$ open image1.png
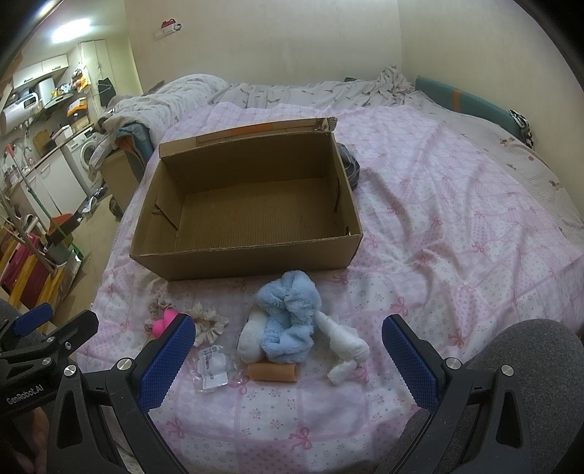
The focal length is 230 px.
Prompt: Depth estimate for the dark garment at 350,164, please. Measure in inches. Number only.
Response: 15.1

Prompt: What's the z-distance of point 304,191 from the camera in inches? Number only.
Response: 15.0

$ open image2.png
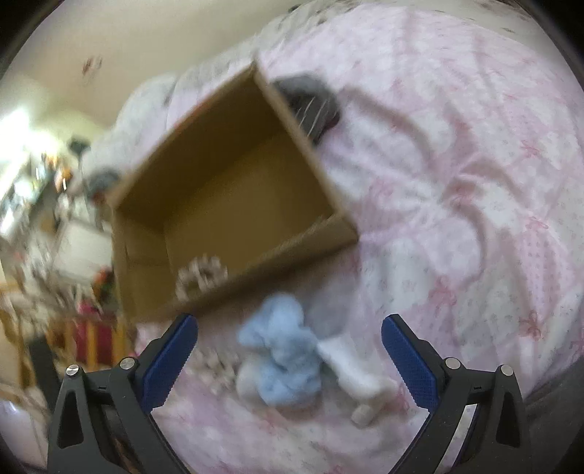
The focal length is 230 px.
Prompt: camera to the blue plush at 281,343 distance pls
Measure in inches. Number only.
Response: 5.7

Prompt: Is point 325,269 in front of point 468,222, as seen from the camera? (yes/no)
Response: No.

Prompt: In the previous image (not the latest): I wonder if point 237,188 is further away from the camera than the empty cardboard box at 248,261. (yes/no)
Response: Yes.

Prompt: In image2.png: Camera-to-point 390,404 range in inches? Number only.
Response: 5.1

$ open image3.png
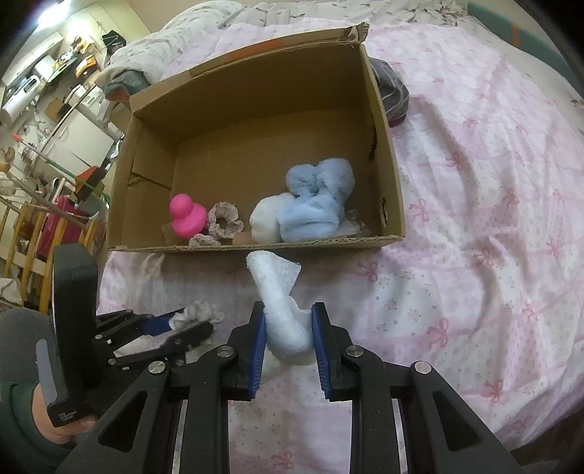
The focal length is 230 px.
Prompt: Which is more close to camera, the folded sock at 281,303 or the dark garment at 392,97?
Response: folded sock

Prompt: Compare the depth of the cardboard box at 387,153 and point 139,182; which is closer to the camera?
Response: cardboard box at 387,153

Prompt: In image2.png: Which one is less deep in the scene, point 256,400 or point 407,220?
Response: point 256,400

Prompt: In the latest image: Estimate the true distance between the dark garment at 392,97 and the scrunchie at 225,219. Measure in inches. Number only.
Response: 10.1

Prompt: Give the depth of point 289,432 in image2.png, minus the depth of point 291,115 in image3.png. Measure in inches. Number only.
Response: -3.5

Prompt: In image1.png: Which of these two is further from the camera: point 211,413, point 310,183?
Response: point 310,183

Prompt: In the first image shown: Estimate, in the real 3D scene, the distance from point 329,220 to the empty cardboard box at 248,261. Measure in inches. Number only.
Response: 6.2

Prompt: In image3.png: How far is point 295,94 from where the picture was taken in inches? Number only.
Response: 8.4

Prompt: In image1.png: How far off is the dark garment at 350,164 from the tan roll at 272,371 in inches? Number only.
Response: 14.2

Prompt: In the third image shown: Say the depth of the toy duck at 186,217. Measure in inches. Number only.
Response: 9.2

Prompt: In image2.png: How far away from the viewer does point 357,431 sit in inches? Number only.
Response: 5.1

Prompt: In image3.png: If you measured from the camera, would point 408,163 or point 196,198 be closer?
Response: point 408,163

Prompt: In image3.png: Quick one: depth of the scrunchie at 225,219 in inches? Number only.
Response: 10.0

